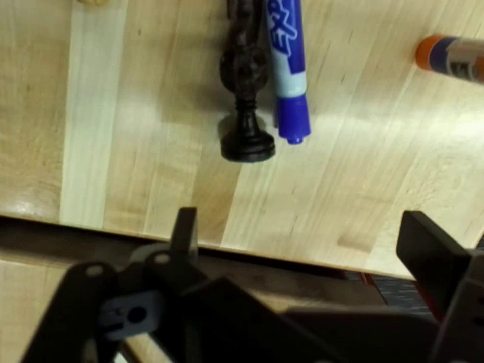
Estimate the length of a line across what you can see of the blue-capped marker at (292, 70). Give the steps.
Physical span ≈ 1.7 cm
Edge pixels: (273, 72), (305, 70)
Span in pixels = √((305 - 273)² + (72 - 70)²) = 32 px
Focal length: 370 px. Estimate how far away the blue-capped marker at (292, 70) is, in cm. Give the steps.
Depth = focal length × physical span / span in pixels = 370 × 1.7 / 32 = 19.7 cm
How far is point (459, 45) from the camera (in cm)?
17.6
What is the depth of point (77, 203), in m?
0.229
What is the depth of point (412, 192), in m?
0.244
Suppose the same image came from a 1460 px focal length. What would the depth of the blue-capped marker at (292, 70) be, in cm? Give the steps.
Depth = focal length × physical span / span in pixels = 1460 × 1.7 / 32 = 77.6 cm
